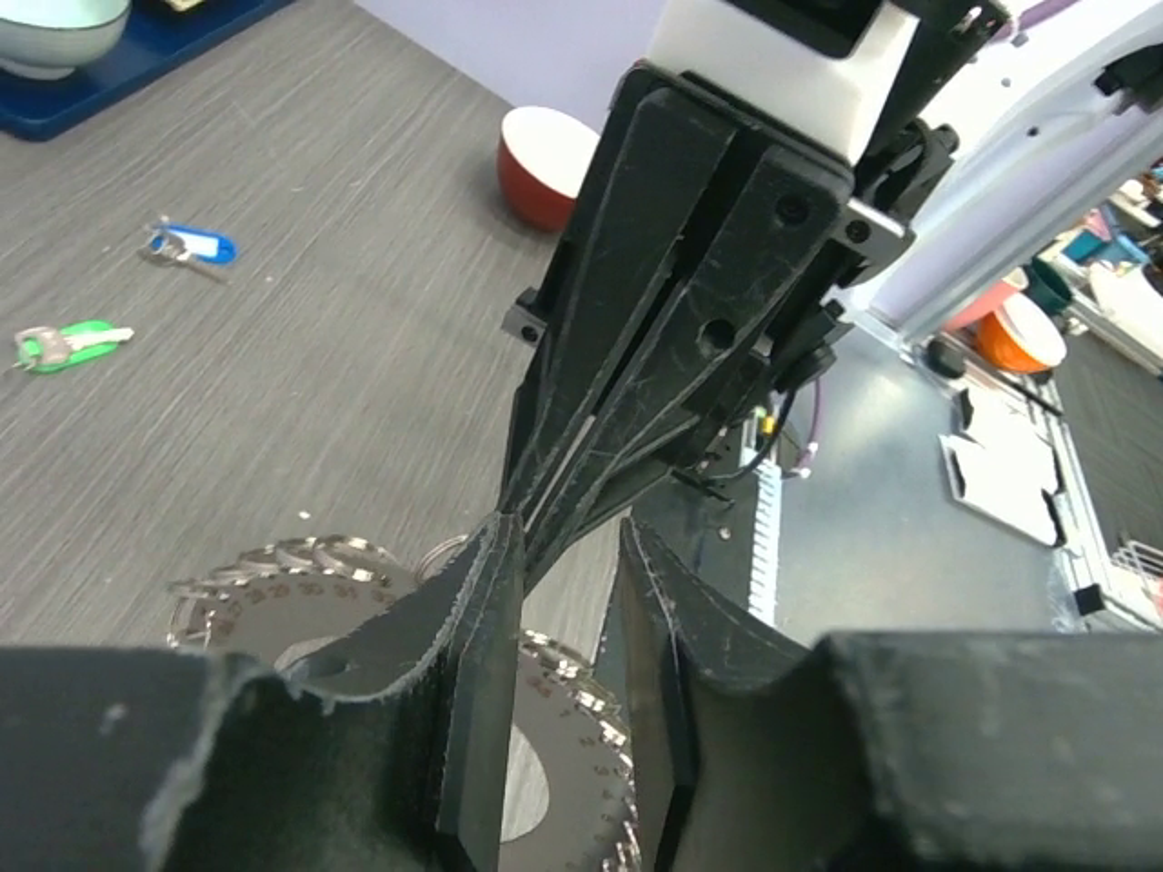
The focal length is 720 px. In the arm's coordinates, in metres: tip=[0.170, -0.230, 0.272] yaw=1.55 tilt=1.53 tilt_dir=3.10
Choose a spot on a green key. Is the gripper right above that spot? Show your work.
Green key: pixel (46, 349)
Going straight down, the gripper lands at: (333, 776)
Error right in the image ≈ -0.188 m
Error up in the image ≈ 0.188 m
Image right, in the arm's axes = (cos(yaw), sin(yaw)) = (cos(1.55), sin(1.55)) = (0.021, 1.000)
Image up, in the arm's axes = (-sin(yaw), cos(yaw)) = (-1.000, 0.021)
Move = error right * image right + error up * image up = -0.188 * (0.021, 1.000) + 0.188 * (-1.000, 0.021) = (-0.192, -0.184) m
Goal = tip + move = (0.170, -0.230) + (-0.192, -0.184) = (-0.022, -0.414) m
Distance to move = sqrt((-0.192)^2 + (-0.184)^2) = 0.266 m
Lined up (within 0.02 m)? 0.266 >= 0.02, so no
